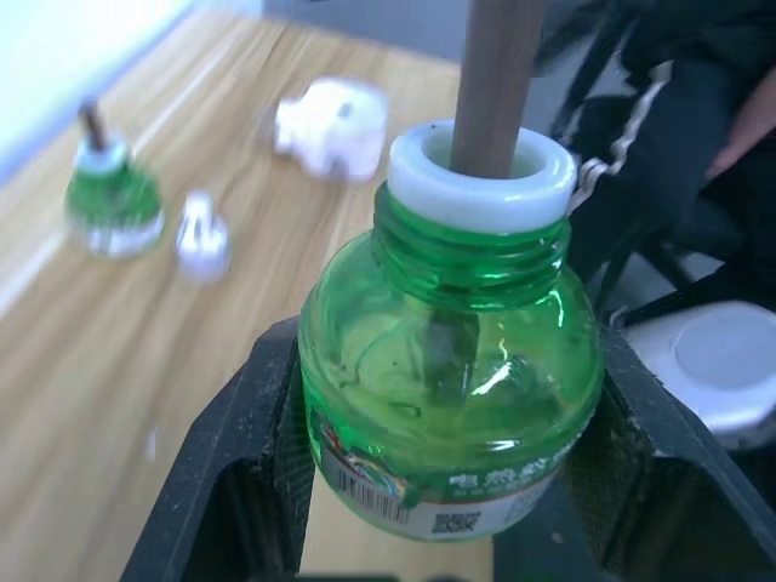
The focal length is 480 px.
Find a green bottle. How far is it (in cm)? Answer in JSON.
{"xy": [445, 449], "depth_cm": 5.9}
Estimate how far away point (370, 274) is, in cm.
6.5
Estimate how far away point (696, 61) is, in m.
0.821
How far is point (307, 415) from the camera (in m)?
0.073
